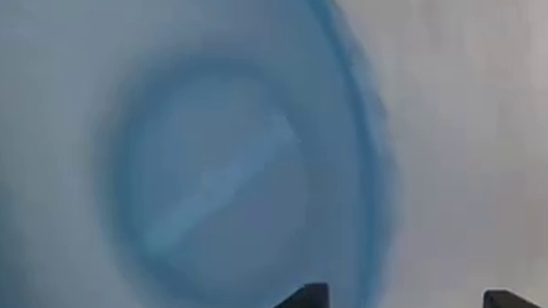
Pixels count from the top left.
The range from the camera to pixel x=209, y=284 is 212 mm.
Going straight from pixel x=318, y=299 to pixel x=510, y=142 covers 106 mm.
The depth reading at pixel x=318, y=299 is 96 mm.
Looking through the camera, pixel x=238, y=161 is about 208 mm away.
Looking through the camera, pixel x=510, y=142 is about 176 mm away.
